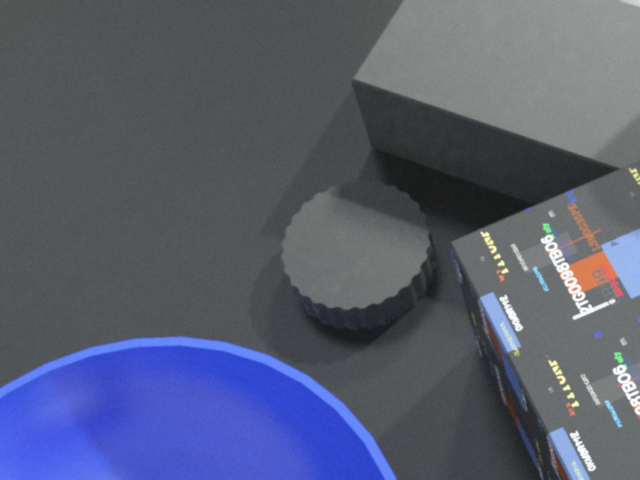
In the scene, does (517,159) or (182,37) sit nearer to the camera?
(517,159)

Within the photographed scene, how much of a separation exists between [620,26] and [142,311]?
200 millimetres

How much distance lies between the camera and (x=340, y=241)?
596 millimetres

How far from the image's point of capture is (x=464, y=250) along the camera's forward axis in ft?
1.703

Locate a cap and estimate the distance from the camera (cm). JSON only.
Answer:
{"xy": [359, 255], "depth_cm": 59.1}

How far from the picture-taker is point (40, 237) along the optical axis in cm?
64.3

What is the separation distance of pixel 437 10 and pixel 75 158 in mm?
157

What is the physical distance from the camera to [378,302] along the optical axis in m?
0.579

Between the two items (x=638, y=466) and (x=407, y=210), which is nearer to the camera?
(x=638, y=466)

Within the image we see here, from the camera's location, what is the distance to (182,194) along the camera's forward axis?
640 millimetres

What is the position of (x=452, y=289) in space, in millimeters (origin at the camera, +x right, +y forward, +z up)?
(47, 593, -18)

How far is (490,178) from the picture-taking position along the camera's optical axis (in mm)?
605

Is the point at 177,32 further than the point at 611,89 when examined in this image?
Yes

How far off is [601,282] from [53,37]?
29.2 centimetres

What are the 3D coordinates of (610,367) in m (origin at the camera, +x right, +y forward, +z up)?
(0.085, 0.488, -0.037)

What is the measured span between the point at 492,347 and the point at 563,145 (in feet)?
0.265

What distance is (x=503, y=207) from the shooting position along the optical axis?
0.607 meters

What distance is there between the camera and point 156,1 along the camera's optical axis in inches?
27.40
